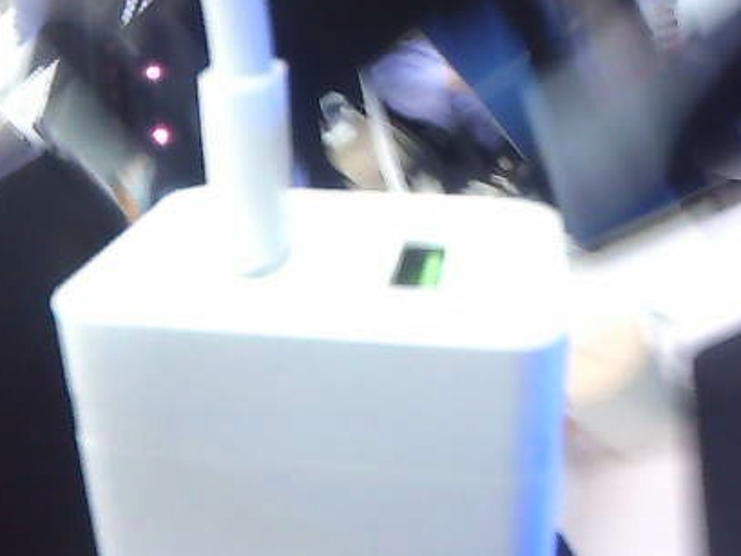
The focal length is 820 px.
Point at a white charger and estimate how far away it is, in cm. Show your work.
Position in the image: (327, 413)
Edge pixels: (76, 417), (562, 417)
Apparent size = 562 - 76 = 486 px
Real size ≈ 4.1 cm
Depth = focal length × real size / apparent size = 820 × 4.1 / 486 = 6.9 cm
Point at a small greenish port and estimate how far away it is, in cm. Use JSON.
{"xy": [417, 265], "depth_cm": 7.5}
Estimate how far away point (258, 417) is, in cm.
6.9
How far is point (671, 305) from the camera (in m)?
0.835
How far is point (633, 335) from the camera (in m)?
0.685
